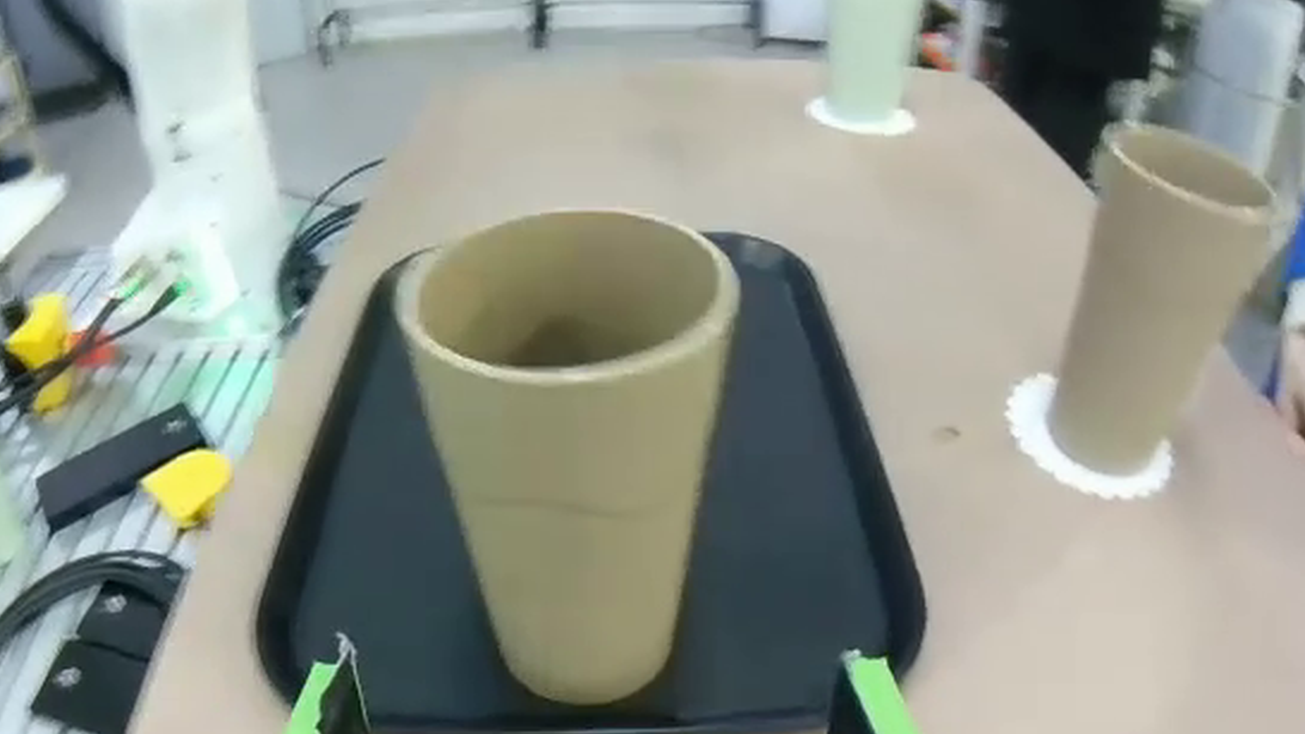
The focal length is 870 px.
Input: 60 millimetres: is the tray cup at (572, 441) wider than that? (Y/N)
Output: Y
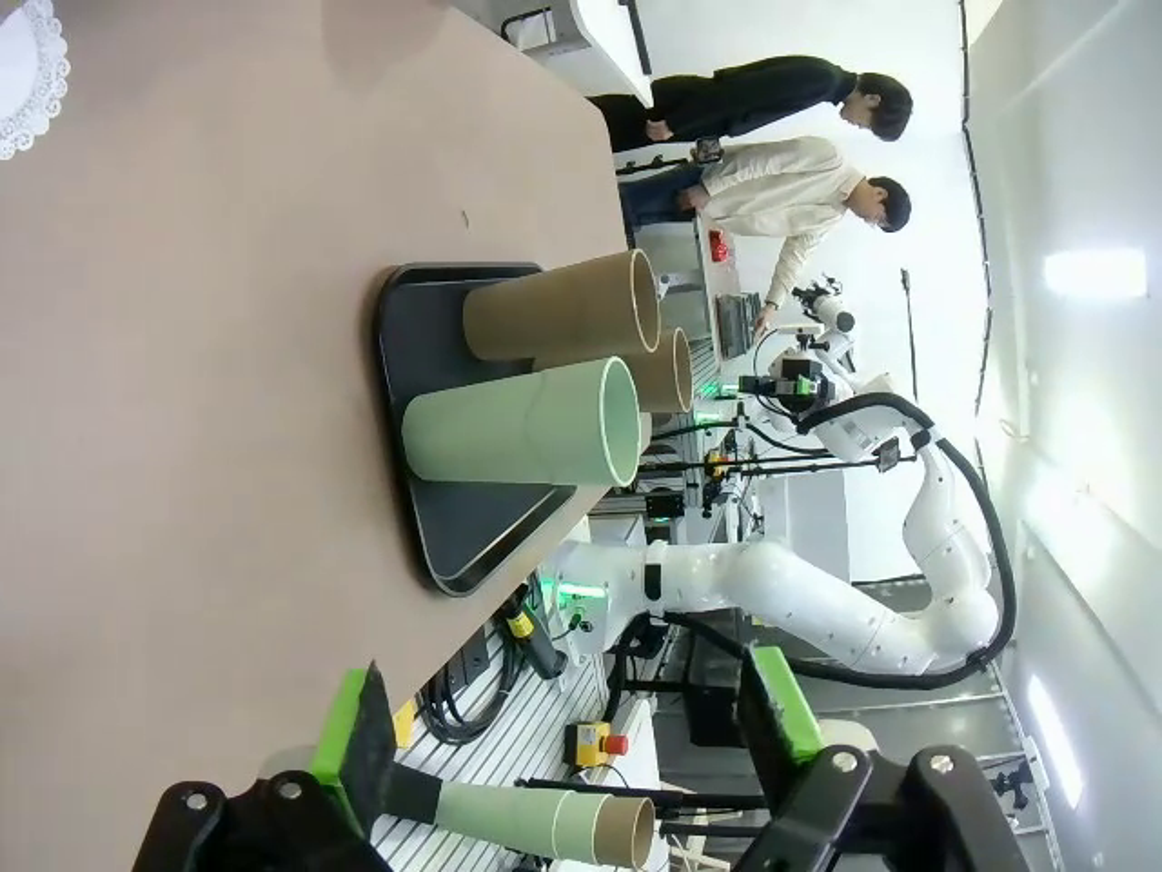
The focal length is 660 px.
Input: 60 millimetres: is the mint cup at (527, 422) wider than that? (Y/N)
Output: Y
